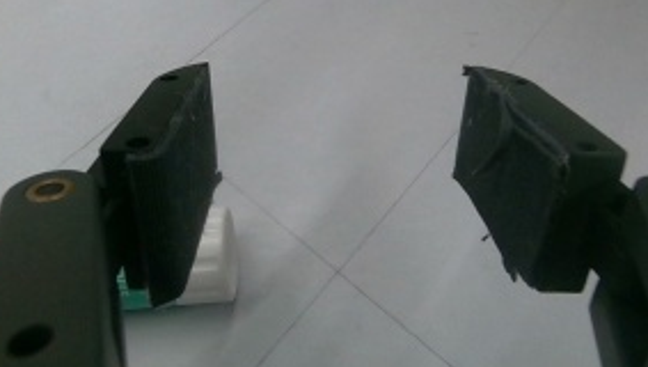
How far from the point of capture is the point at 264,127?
0.552 feet

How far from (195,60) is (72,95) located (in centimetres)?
4.6

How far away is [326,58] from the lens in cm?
18.2

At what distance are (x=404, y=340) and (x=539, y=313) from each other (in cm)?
3.8

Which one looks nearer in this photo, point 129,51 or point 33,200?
point 33,200

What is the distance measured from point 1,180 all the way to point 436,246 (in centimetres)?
14.1

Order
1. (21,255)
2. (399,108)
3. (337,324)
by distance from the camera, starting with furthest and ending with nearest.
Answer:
(399,108)
(337,324)
(21,255)

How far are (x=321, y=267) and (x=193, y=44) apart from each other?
0.327 ft

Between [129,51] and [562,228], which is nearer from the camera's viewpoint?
[562,228]

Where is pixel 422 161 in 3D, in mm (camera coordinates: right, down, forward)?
(32, -7, 162)

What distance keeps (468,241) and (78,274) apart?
0.376 feet

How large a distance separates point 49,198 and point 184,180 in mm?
22

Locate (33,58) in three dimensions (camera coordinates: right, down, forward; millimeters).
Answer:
(-112, -48, 182)

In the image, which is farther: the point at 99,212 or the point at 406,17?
the point at 406,17

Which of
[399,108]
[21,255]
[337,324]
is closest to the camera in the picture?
[21,255]

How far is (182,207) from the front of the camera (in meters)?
0.088

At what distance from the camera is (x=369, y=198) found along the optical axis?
15.7cm

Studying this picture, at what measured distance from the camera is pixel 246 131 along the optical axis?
0.168m

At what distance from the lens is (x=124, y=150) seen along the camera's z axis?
77 millimetres

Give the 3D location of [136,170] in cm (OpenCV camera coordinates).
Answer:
(-2.9, -0.2, 7.6)

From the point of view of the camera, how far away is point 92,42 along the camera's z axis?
0.611ft

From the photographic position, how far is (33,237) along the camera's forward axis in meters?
0.067

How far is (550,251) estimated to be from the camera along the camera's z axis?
0.074 meters
